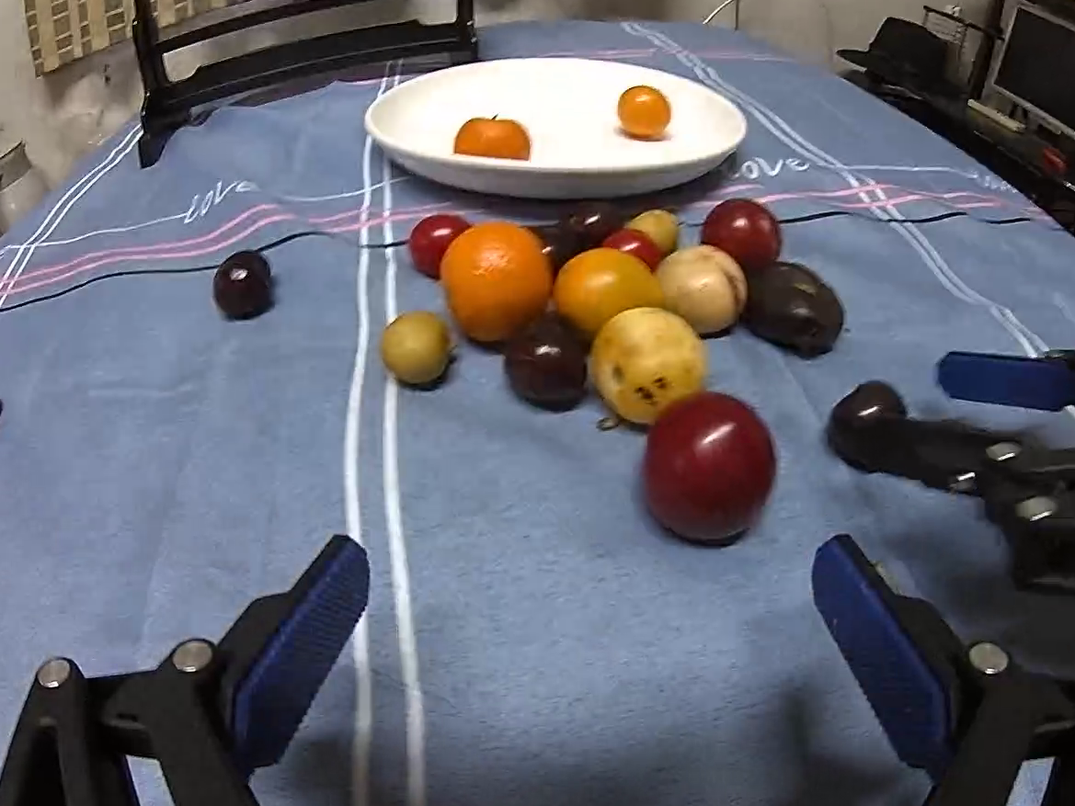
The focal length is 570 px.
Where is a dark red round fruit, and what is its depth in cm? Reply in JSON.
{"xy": [708, 453], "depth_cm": 14.5}
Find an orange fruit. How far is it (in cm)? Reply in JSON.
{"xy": [494, 266], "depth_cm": 20.0}
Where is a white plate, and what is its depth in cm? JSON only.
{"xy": [566, 100], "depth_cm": 42.4}
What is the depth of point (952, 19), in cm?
102.9
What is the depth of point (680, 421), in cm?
15.2
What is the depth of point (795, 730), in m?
0.117
